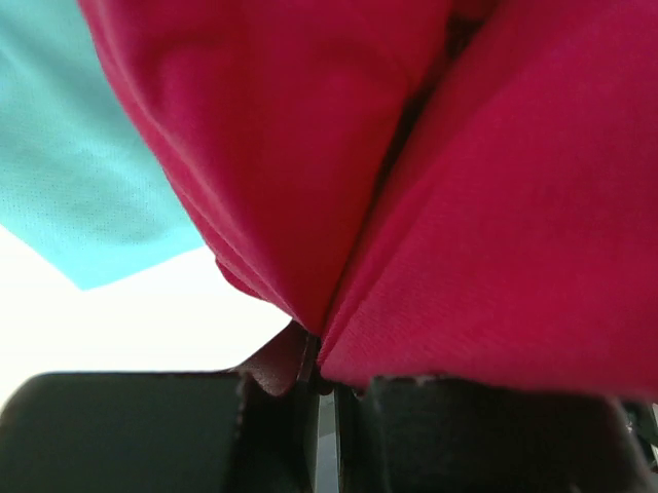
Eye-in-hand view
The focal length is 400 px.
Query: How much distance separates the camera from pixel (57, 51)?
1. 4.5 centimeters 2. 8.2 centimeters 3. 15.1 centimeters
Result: 3
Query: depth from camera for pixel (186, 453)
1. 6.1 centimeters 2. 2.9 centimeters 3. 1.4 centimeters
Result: 2
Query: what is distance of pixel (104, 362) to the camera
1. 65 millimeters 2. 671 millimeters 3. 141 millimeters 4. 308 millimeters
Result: 4
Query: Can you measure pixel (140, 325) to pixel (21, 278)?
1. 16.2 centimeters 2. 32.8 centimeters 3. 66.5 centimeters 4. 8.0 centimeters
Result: 4
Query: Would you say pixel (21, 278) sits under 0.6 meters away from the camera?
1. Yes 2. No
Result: 1
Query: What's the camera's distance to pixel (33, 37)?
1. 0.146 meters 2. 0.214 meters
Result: 1
